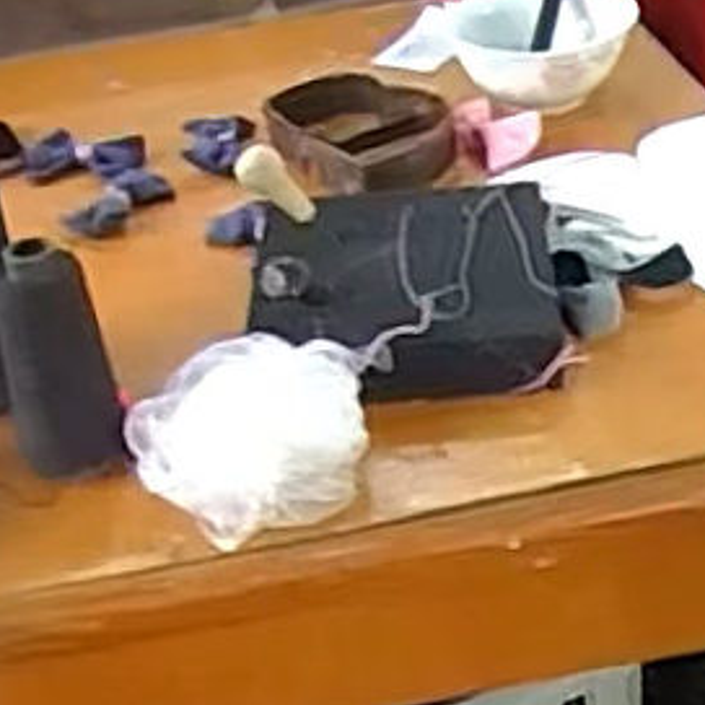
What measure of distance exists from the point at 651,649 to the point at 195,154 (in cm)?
44.5

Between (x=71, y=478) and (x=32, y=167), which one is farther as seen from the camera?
(x=32, y=167)

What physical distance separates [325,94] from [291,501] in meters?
0.415

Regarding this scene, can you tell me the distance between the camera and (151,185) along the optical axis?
0.932 meters

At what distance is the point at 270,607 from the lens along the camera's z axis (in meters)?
0.649

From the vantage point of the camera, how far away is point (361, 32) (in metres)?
1.107

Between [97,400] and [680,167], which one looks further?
[680,167]

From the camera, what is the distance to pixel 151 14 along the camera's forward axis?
1.235m

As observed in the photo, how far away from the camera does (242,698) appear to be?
685mm

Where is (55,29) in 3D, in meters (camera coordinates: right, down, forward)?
(-0.248, -0.269, 1.223)

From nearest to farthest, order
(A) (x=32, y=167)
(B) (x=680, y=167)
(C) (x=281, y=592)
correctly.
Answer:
(C) (x=281, y=592) < (B) (x=680, y=167) < (A) (x=32, y=167)

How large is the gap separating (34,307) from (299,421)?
0.125 m

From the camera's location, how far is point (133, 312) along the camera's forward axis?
0.863 meters

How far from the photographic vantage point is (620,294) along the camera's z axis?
0.756 metres

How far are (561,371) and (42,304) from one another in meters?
0.239

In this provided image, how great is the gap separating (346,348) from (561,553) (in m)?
0.130

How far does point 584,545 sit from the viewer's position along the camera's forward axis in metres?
0.655

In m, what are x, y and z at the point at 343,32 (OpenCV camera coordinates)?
(-0.007, -0.244, 1.122)

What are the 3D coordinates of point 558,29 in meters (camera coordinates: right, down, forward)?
(0.141, -0.221, 1.007)

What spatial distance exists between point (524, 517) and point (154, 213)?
36.4 cm

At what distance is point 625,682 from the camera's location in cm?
102.0

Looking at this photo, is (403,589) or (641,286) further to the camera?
(641,286)

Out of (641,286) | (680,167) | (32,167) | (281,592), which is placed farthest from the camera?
(32,167)
